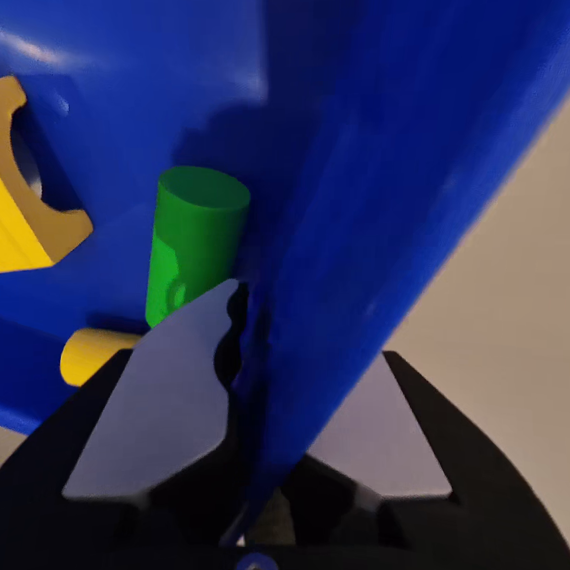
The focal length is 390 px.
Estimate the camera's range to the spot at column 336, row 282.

It's 71 millimetres away.

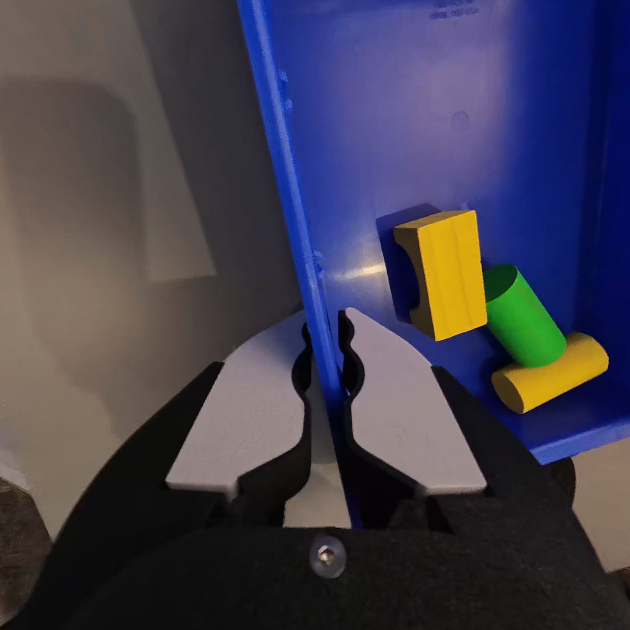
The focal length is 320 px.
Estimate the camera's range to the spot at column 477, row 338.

It's 199 millimetres away.

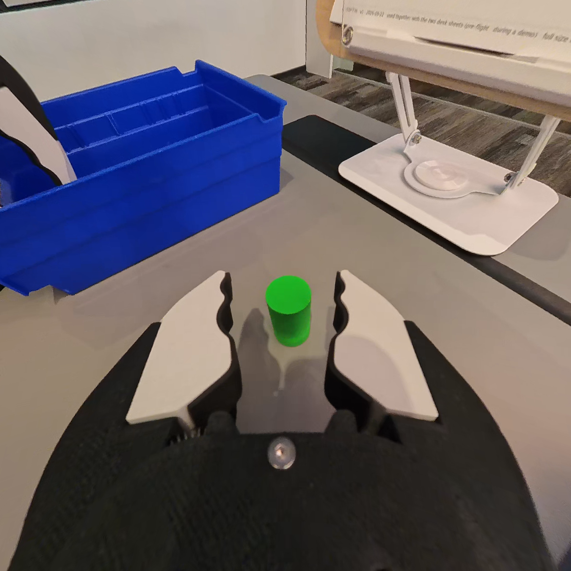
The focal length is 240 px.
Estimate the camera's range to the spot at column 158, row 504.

It's 43 millimetres away.

